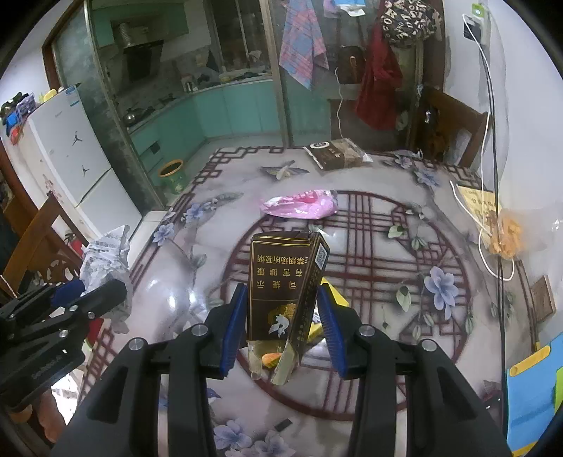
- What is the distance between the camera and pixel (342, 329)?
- Depth: 8.2 cm.
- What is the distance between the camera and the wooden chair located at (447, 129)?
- Depth: 56.7 cm.
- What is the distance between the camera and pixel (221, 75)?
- Depth: 228.6 cm.
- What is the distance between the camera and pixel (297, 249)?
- Depth: 12.4 cm.
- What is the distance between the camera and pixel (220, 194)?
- Depth: 51.1 cm.
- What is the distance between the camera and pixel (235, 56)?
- Depth: 213.8 cm.
